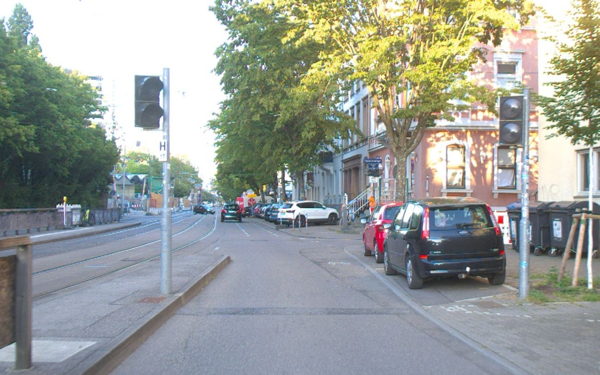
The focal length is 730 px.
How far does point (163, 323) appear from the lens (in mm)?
9227

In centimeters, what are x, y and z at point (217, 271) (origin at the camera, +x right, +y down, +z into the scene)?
(-175, 171, 1578)

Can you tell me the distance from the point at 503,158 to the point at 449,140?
2812mm

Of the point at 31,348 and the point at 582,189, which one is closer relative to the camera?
the point at 31,348

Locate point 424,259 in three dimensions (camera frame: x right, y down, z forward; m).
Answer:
(2.19, 1.20, 12.72)

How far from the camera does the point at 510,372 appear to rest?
21.8 ft

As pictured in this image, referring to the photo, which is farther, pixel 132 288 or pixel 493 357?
pixel 132 288

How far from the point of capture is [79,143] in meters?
58.4

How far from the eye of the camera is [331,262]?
19.4 meters

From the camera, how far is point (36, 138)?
55.2 metres

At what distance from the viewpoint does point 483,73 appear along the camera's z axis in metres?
35.0

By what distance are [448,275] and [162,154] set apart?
5506mm

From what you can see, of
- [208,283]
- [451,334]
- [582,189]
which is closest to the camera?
[451,334]

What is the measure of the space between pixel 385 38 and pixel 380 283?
11.9 metres

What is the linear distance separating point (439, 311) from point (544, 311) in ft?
4.85

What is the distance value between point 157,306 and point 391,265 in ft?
23.2

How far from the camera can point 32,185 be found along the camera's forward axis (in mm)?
62994

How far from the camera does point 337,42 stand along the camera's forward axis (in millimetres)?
24907

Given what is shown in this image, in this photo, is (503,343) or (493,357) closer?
(493,357)

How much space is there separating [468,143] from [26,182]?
4192cm

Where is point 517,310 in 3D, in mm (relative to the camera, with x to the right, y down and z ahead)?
(3104, 1677, 10320)

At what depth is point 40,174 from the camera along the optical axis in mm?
63010

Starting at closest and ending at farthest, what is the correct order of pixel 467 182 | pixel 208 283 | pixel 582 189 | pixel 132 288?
1. pixel 132 288
2. pixel 208 283
3. pixel 582 189
4. pixel 467 182
